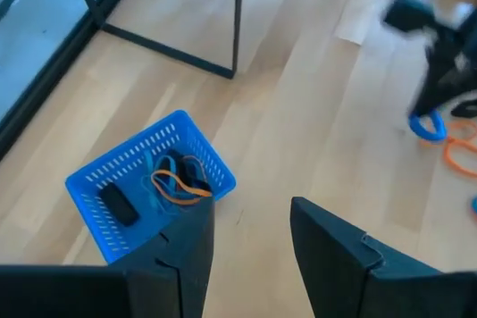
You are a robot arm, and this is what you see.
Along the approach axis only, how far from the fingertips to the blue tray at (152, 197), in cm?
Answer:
20.6cm
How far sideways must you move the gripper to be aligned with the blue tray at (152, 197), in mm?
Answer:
left: 96mm
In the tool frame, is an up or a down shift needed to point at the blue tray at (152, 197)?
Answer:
down
